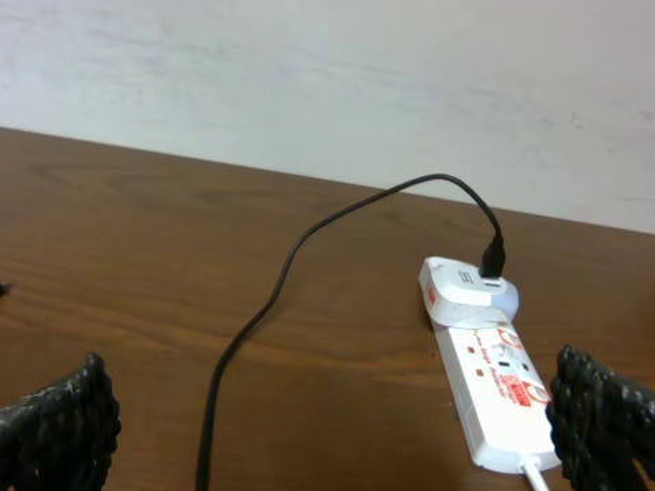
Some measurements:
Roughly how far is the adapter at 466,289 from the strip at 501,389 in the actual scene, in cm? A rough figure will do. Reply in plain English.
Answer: The actual distance between the adapter at 466,289 and the strip at 501,389 is close to 8 centimeters.
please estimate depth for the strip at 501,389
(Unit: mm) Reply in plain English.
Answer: In camera coordinates, the strip at 501,389 has a depth of 295 millimeters.
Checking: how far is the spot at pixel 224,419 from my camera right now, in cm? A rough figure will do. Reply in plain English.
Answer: Looking through the camera, the spot at pixel 224,419 is about 27 centimeters away.
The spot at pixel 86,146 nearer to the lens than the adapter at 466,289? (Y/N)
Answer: N.
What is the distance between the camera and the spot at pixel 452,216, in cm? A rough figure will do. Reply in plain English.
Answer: The distance from the camera to the spot at pixel 452,216 is 57 centimeters.
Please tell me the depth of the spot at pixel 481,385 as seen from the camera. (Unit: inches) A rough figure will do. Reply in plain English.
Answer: The spot at pixel 481,385 lies at roughly 12 inches from the camera.
